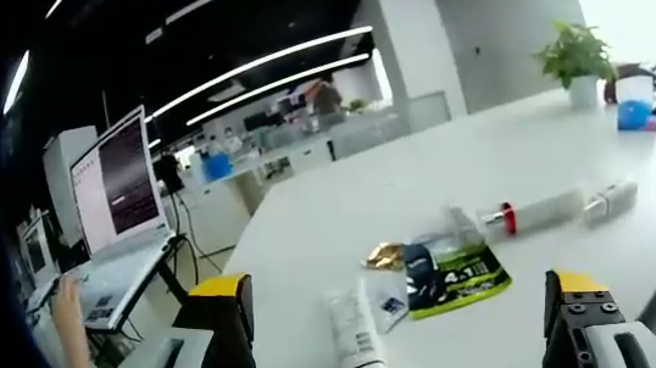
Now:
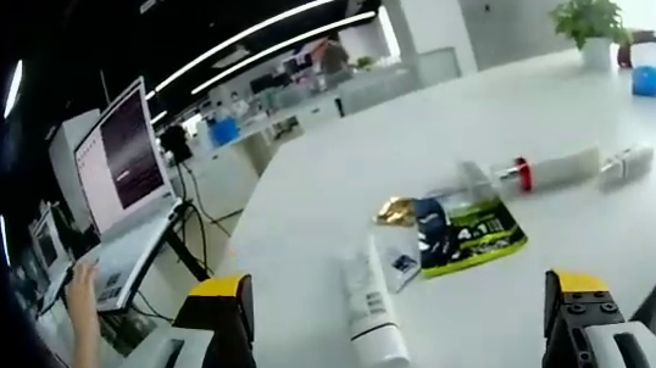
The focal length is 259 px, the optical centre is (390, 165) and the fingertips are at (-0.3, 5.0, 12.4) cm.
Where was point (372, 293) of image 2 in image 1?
[361, 333]
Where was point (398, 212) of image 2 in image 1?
[387, 257]
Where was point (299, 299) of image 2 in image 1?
[291, 336]
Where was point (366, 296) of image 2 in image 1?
[355, 336]
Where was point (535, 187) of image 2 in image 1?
[520, 230]
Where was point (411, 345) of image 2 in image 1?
out of view
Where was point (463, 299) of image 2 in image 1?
[450, 338]
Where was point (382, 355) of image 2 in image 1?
out of view
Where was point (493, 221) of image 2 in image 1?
[478, 264]
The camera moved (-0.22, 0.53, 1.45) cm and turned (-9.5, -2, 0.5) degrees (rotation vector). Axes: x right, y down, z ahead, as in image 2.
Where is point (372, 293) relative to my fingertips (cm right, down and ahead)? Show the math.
In image 1: (361, 333)
Lens distortion: too large to triangulate
Depth by eye ≈ 21.5 cm
Right of the camera ≈ -1.7 cm
Down from the camera ≈ 11.6 cm
From the fingertips = (right, down, depth) - fingertips = (-1.7, 11.6, 21.5) - (-0.3, 5.0, 12.4) = (-1.4, 6.6, 9.1) cm
Between the fingers? no
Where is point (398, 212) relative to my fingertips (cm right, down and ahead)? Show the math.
In image 1: (387, 257)
Lens distortion: small
Without the rotation = (387, 257) rotated by (9.5, 2, -0.5) degrees = (397, 211)
Parallax in x = 397 - 398 = -1 px, too small to triangulate
Depth by eye ≈ 36.3 cm
Right of the camera = (x - centre x) * depth / focal length = (398 - 390) * 36.3 / 259 = 1.1 cm
Down from the camera = (y - centre y) * depth / focal length = (212 - 165) * 36.3 / 259 = 6.6 cm
From the fingertips = (right, down, depth) - fingertips = (1.1, 6.6, 36.3) - (-0.3, 5.0, 12.4) = (1.4, 1.6, 23.9) cm
Between the fingers? no
